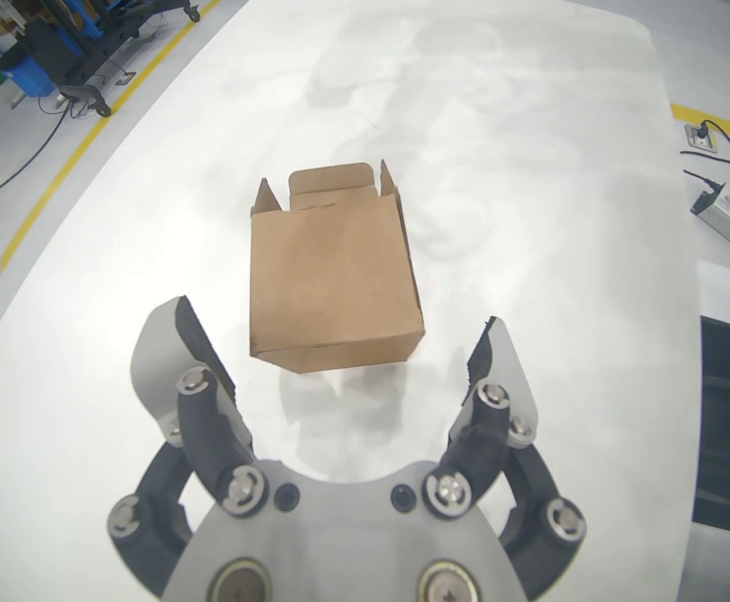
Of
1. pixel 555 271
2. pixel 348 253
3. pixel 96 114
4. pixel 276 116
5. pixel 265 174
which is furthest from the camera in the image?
pixel 96 114

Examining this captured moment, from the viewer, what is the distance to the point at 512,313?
7.88 inches

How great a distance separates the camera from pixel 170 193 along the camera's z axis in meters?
0.28

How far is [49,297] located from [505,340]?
0.38 metres

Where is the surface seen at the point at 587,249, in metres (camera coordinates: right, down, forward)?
(0.193, -0.045, 0.212)

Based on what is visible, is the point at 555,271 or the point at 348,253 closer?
the point at 348,253

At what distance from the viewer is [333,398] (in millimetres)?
191

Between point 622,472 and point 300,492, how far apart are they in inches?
8.66

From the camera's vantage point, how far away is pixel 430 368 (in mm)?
192

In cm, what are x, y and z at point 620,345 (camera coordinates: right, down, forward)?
(19.6, 2.8, 18.5)

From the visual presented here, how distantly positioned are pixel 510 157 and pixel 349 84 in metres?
0.20

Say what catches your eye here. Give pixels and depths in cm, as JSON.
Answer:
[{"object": "desk", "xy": [542, 200], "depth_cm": 23.1}, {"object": "carton", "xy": [333, 285], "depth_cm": 13.2}]

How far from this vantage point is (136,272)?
9.67 inches

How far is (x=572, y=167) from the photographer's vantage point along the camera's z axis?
24.0 centimetres

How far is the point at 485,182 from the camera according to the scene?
9.52 inches

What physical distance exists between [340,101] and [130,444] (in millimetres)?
377

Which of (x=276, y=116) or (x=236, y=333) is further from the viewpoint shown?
(x=276, y=116)

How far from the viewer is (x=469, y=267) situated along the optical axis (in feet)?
0.71
